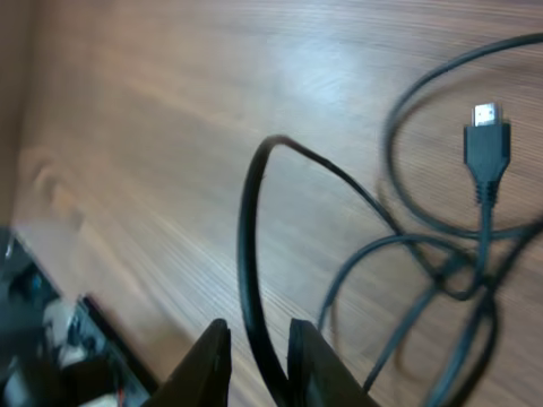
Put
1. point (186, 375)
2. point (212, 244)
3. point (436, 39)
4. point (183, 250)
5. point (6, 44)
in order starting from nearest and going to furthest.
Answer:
point (186, 375) < point (436, 39) < point (212, 244) < point (183, 250) < point (6, 44)

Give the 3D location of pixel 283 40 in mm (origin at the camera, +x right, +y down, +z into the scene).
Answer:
(11, -157, 350)

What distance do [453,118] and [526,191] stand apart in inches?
2.69

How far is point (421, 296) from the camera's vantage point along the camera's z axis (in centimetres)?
28.0

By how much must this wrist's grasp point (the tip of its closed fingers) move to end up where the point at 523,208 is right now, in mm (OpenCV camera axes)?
(166, -31, 145)

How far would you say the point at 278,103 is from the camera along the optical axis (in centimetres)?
35.6

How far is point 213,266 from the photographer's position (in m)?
0.421

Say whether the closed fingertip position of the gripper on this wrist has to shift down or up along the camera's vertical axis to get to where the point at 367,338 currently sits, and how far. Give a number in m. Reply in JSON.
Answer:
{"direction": "down", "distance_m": 0.079}

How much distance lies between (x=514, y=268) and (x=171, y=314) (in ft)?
1.260

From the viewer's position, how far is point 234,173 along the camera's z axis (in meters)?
0.395

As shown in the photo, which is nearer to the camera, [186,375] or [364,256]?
[186,375]

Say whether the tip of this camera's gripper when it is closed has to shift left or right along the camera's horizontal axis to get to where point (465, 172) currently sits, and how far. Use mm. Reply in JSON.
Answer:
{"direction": "right", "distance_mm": 138}

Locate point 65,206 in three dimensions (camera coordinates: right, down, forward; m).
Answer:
(-0.377, 0.005, 0.658)

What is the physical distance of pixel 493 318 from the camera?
0.251 m

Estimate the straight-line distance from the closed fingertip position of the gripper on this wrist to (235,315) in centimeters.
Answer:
32.1

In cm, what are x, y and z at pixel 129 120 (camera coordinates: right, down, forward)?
(-20.3, -11.9, 51.8)

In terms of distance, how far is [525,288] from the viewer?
0.788 feet

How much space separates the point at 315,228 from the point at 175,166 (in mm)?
211

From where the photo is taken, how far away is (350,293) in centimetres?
31.6

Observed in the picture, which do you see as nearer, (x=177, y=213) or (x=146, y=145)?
(x=177, y=213)

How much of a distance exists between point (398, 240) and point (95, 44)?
549 mm

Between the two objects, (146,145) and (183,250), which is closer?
(183,250)

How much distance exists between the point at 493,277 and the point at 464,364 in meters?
0.068

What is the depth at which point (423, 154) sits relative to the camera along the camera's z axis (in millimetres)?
276

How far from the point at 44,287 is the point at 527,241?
2.286 meters

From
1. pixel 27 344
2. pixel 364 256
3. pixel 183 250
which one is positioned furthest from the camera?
pixel 27 344

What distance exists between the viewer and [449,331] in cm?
26.9
